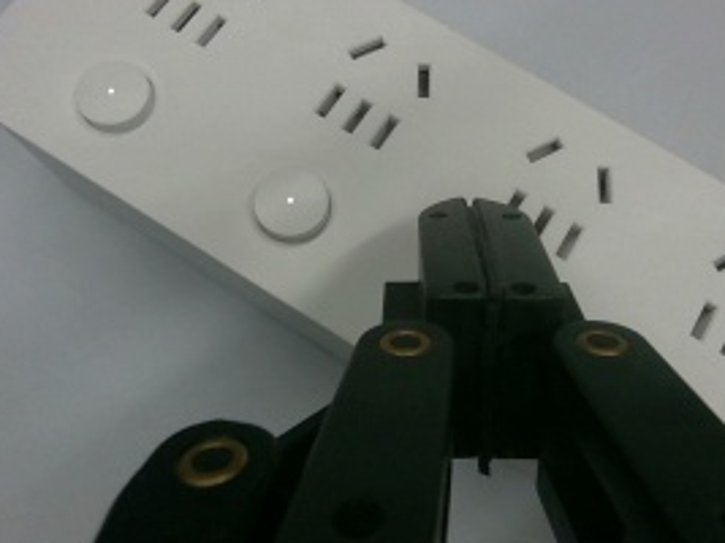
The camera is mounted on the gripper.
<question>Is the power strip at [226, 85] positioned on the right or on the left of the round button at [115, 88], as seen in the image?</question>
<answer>right</answer>
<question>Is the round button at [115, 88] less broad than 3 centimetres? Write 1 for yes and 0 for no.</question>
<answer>1</answer>
